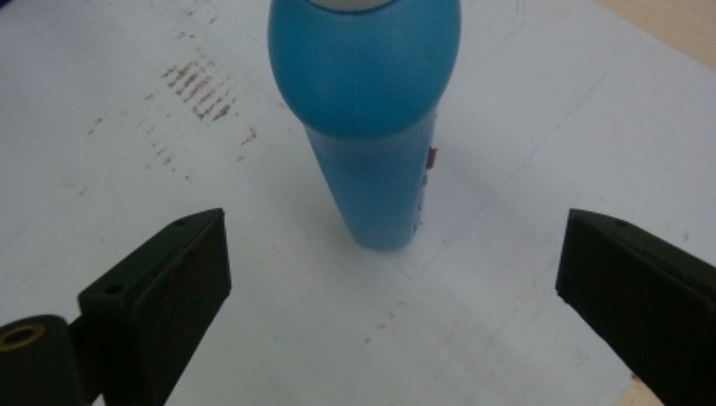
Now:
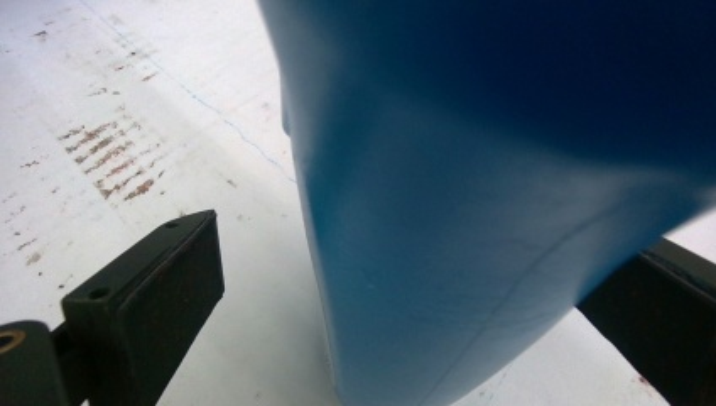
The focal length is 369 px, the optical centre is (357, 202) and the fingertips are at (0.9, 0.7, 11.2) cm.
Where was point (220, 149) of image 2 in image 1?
[271, 79]
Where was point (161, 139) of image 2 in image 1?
[229, 73]
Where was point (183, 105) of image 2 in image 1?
[241, 43]
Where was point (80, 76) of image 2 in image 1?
[164, 23]
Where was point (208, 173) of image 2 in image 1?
[265, 98]
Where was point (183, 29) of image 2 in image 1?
out of view
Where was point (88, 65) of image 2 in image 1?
[167, 12]
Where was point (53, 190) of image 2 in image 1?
[167, 115]
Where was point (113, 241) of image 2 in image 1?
[211, 148]
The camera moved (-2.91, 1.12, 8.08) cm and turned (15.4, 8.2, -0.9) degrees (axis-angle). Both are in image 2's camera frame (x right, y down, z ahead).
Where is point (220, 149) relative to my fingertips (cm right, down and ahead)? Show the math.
In image 1: (271, 79)
Lens distortion: small
With the camera's turn undone = (271, 79) rotated by (-15.4, -8.2, 0.9) degrees = (220, 178)
Shift in y = 178 - 149 = 29 px
Pixels from centre = 178 - 202 = -24 px
Depth = (focal length · move down - pixels from centre · move ahead) / shift = (369 · 1.12 - (-24) · 8.08) / 29 = (413.28 - (-193.92)) / 29 = 607.2 / 29 = 20.9 cm
Right of the camera = (x - centre x) · depth / focal length = (220 - 357) · 20.9 / 369 = -7.8 cm
Down from the camera = (y - centre y) · depth / focal length = (149 - 202) · 20.9 / 369 = -3.0 cm
Offset = (right, down, depth) - fingertips = (-7.8, -3.0, 20.9) - (0.9, 0.7, 11.2) = (-8.7, -3.7, 9.7) cm
Between the fingers? no
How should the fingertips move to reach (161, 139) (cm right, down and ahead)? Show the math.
In image 1: (229, 73)
Lens distortion: small
With the camera's turn undone = (229, 73) rotated by (-15.4, -8.2, 0.9) degrees = (177, 170)
Shift in y = 170 - 139 = 31 px
Pixels from centre = 170 - 202 = -32 px
Depth = (focal length · move down - pixels from centre · move ahead) / shift = (369 · 1.12 - (-32) · 8.08) / 31 = (413.28 - (-258.56)) / 31 = 671.84 / 31 = 21.7 cm
Right of the camera ≈ -11.7 cm
Down from the camera ≈ -3.7 cm
Offset = (right, down, depth) - fingertips = (-11.7, -3.7, 21.7) - (0.9, 0.7, 11.2) = (-12.6, -4.4, 10.5) cm
Between the fingers? no
